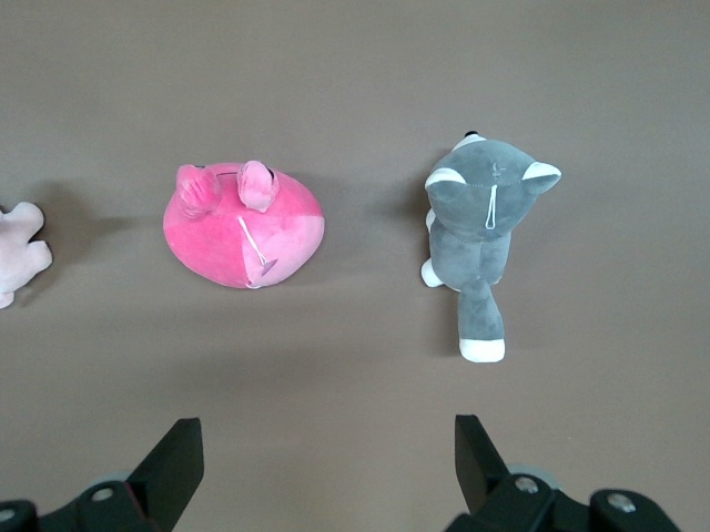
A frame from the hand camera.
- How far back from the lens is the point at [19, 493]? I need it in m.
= 0.634
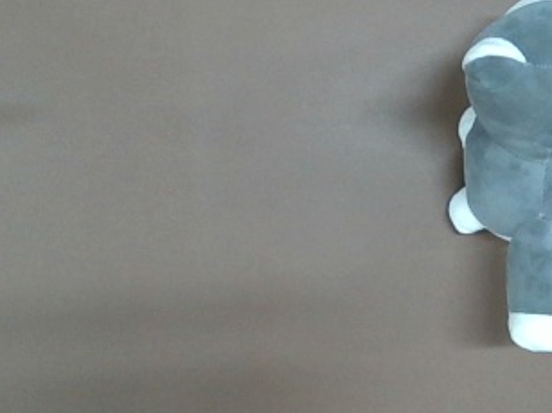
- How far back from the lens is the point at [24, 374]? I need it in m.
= 0.644
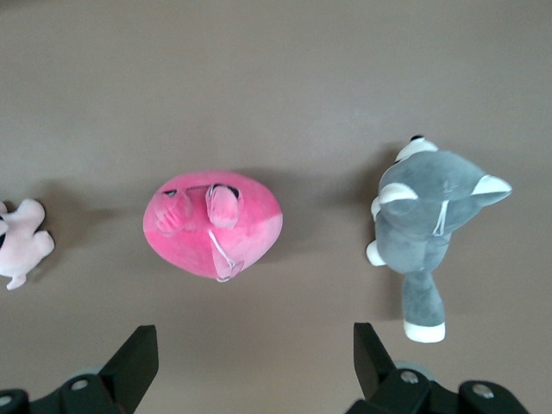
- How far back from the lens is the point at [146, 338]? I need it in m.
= 0.142
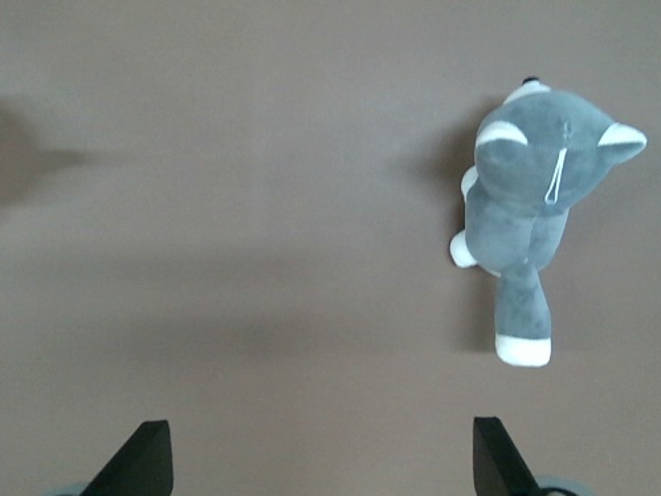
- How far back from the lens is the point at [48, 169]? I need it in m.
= 0.578
